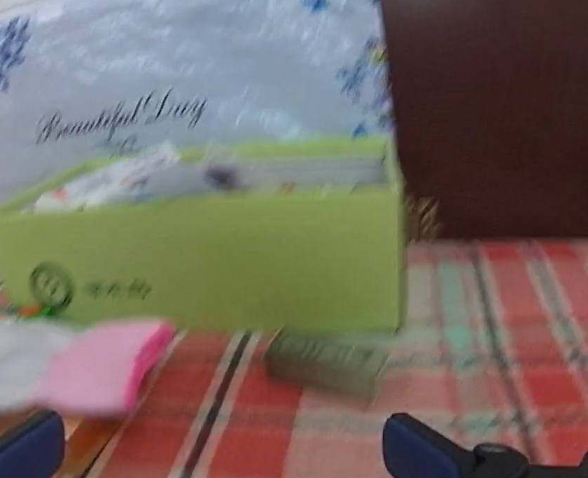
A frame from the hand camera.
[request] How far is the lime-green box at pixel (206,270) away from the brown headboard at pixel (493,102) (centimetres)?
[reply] 28.1 cm
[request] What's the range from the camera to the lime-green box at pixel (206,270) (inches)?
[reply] 12.1 in
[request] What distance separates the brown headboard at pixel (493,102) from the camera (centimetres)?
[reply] 41.1 cm
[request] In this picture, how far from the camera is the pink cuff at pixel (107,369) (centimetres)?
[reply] 22.1 cm
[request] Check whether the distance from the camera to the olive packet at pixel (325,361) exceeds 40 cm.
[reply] nope
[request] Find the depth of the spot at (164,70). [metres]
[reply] 0.430 m
